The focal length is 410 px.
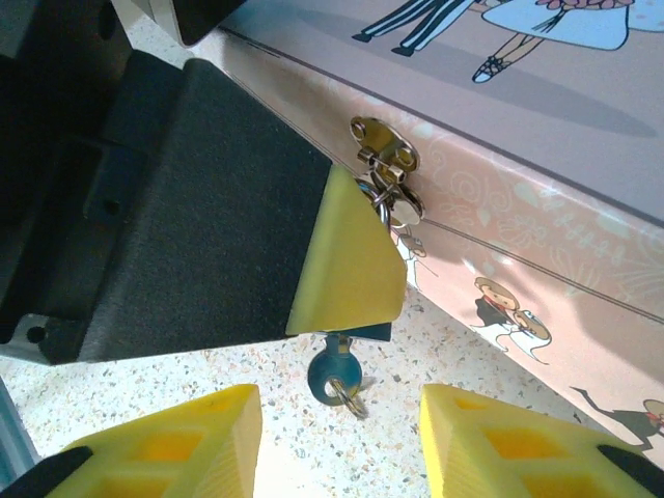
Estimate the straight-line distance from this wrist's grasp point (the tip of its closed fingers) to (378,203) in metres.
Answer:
0.053

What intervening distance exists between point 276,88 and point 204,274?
78 millimetres

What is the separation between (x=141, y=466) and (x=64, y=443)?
0.880ft

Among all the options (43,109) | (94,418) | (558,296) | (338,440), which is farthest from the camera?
(94,418)

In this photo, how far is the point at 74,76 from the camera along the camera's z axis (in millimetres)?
71

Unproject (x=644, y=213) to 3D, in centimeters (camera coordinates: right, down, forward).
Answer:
(5.0, -0.6, 6.5)

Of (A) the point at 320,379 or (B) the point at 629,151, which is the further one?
(A) the point at 320,379

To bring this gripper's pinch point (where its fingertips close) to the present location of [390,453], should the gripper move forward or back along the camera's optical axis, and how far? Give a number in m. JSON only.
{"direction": "forward", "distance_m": 0.099}

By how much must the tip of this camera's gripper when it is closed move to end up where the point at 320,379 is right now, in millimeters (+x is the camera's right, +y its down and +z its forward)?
(-5, -4, 4)

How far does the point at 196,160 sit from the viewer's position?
0.075 metres

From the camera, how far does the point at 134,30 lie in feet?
1.284

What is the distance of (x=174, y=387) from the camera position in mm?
248

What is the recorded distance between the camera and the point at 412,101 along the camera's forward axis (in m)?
0.088

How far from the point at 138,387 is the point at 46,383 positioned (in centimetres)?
8.8

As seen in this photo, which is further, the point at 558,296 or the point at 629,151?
the point at 558,296

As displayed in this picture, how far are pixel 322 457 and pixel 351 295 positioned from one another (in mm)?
150

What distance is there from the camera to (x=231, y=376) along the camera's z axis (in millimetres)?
236

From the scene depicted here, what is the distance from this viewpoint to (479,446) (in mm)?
64

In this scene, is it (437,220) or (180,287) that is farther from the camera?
(437,220)

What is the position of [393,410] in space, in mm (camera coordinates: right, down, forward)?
(29, 77, 197)

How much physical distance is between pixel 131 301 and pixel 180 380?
20.1 centimetres

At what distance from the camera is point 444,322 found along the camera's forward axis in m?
0.203

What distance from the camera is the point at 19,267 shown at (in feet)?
0.230

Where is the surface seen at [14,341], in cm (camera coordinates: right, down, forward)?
(-5.6, 1.5, 7.0)

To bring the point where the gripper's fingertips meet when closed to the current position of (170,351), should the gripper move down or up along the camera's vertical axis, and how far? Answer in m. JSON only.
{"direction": "up", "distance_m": 0.018}

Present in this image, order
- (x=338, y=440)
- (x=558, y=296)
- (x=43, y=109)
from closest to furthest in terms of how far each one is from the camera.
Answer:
(x=43, y=109), (x=558, y=296), (x=338, y=440)

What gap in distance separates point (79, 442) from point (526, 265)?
94 millimetres
